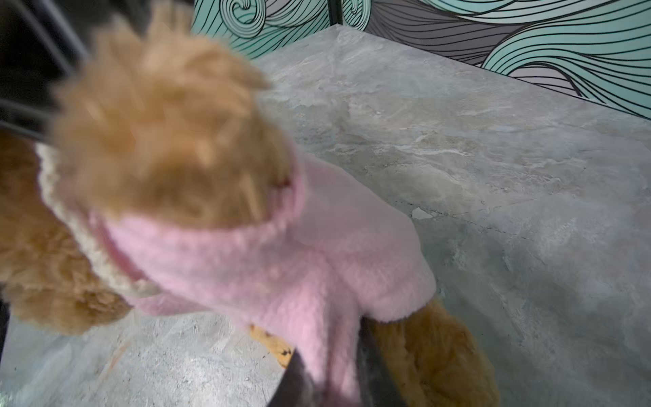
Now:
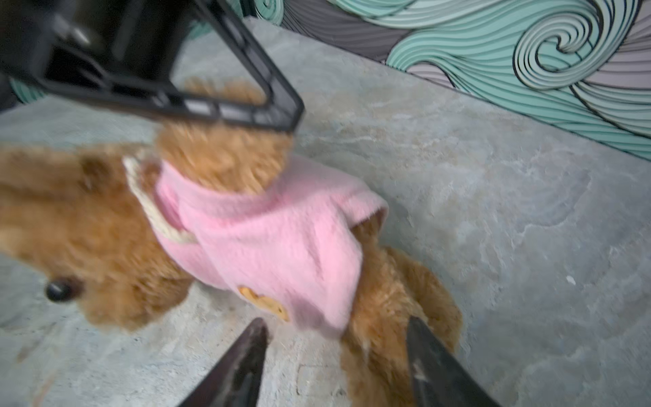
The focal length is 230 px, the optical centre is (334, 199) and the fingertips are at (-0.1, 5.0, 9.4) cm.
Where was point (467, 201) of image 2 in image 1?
[600, 251]
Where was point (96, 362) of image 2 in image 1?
[161, 339]
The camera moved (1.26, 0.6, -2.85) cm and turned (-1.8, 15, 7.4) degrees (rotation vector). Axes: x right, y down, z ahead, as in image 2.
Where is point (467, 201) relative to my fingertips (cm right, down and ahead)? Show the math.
In image 1: (600, 251)
Lens distortion: small
Corrected for the turn = (600, 251) rotated by (1.8, -15, -7.4) degrees = (492, 209)
Disparity in x = 492 - 467 = 25 px
Pixels from centre = 492 - 334 = 158 px
Depth = (focal length × move right - pixels from centre × move ahead) / disparity = (230 × 1.26 - 158 × (-2.85)) / 25 = (289.8 - (-450.3)) / 25 = 740.1 / 25 = 29.6 cm
Right of the camera = (x - centre x) × depth / focal length = (467 - 334) × 29.6 / 230 = 17.1 cm
Down from the camera = (y - centre y) × depth / focal length = (201 - 199) × 29.6 / 230 = 0.3 cm
Offset = (right, down, depth) - fingertips = (17.1, 0.3, 29.6) - (-0.1, 5.0, 9.4) = (17.2, -4.7, 20.2) cm
Between the fingers? no
